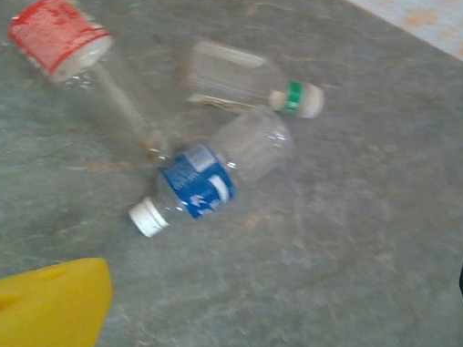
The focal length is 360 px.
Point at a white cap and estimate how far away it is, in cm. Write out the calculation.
Location: (145, 216)
Endpoints: (137, 204), (157, 231)
Size in pixels = sqrt((157 - 137)**2 + (231 - 204)**2) = 34 px
Physical size ~ 3.0 cm
Depth = focal length * physical size / size in pixels = 360 * 3.0 / 34 = 31.8 cm
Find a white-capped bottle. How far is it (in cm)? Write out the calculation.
Location: (208, 174)
Endpoints: (135, 223), (284, 124)
Size in pixels = sqrt((284 - 135)**2 + (223 - 124)**2) = 179 px
Physical size ~ 16.1 cm
Depth = focal length * physical size / size in pixels = 360 * 16.1 / 179 = 32.4 cm
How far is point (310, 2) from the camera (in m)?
0.508
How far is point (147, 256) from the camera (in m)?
0.334
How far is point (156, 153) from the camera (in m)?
0.327
